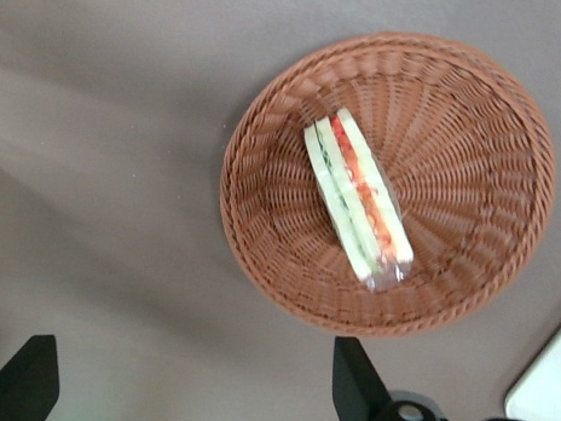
**Question:** Self-check: in my camera frame, up or down to aim at the round reddish-brown basket near (485, 113)? Answer in a sentence.
**Answer:** Pointing the TCP at the round reddish-brown basket near (485, 113) means moving it in the image up.

**Question:** Fingertips to the sandwich near (358, 196), what's the distance? Answer in a sentence.
**Answer:** Distance from the claw tips to the sandwich near (358, 196) is estimated at 10.3 in.

**Question:** Give me the side offset to the round reddish-brown basket near (485, 113), measured from the fingertips. Answer in a sentence.
**Answer:** The sideways correction needed to align the end effector with the round reddish-brown basket near (485, 113) is 9.4 in right.

**Question:** Advance the TCP 4.5 in along its approach direction: would it remain short of the round reddish-brown basket near (485, 113)? Return a boolean.
**Answer:** true

